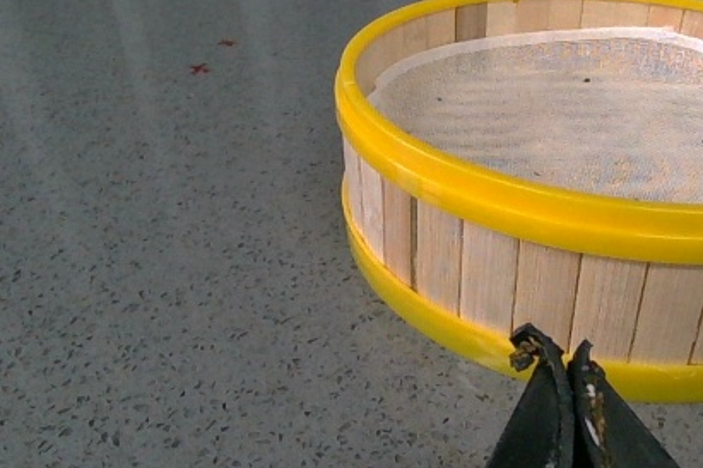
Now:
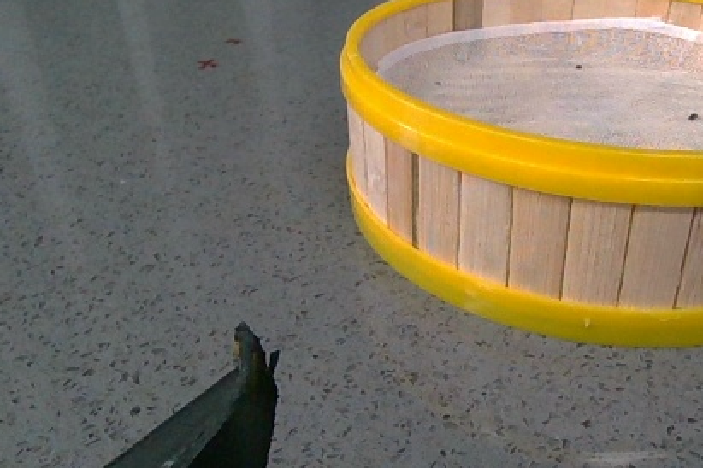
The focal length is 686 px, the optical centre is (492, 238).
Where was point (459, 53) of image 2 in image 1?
[461, 65]
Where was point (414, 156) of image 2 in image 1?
[413, 199]
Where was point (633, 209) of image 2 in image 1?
[648, 266]
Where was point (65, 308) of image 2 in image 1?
[43, 355]
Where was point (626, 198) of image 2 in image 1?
[641, 256]
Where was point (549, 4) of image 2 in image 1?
[557, 12]
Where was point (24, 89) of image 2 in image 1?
[8, 98]
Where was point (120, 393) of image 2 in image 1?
[98, 457]
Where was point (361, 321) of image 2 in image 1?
[356, 371]
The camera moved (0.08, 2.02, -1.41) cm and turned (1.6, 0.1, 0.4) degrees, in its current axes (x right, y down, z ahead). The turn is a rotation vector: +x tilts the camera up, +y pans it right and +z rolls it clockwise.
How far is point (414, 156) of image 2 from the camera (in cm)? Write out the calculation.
In image 1: (413, 199)
Lens distortion: small
With the camera's turn undone = (413, 199) rotated by (-1.6, -0.1, -0.4) degrees = (412, 219)
Disparity in y = 219 - 156 = 63 px
Pixels from centre = 219 - 238 = -19 px
Depth = (focal length × move down - pixels from centre × move ahead) / disparity = (686 × 2.02 - (-19) × (-1.41)) / 63 = (1385.72 - 26.79) / 63 = 1358.93 / 63 = 21.6 cm
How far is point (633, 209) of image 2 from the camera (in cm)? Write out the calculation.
In image 1: (648, 266)
Lens distortion: small
With the camera's turn undone = (648, 266) rotated by (-1.6, -0.1, -0.4) degrees = (647, 284)
Disparity in y = 284 - 209 = 75 px
Pixels from centre = 284 - 238 = 46 px
Depth = (focal length × move down - pixels from centre × move ahead) / disparity = (686 × 2.02 - 46 × (-1.41)) / 75 = (1385.72 - (-64.86)) / 75 = 1450.58 / 75 = 19.3 cm
